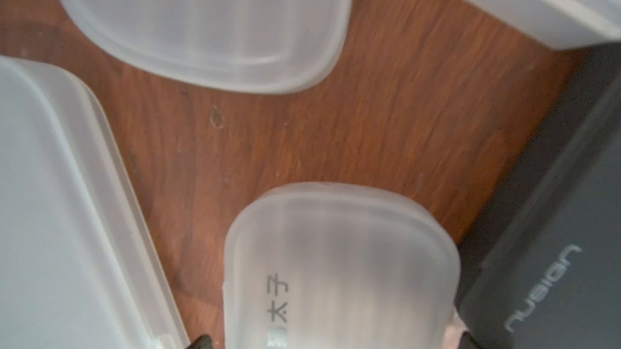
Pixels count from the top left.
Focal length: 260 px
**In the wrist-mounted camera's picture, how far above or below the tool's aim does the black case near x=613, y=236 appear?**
Up: 2.0 inches

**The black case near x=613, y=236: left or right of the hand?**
Right

